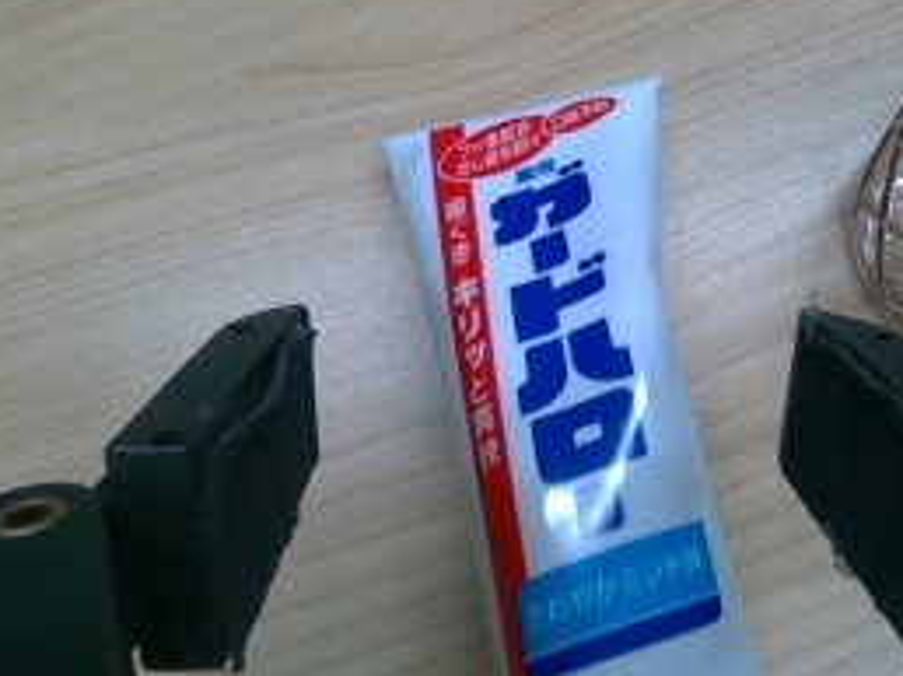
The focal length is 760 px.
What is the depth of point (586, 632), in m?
0.109
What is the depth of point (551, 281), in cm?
13.6
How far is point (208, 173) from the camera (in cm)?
18.0
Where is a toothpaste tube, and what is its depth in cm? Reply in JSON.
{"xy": [526, 187], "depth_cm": 14.9}
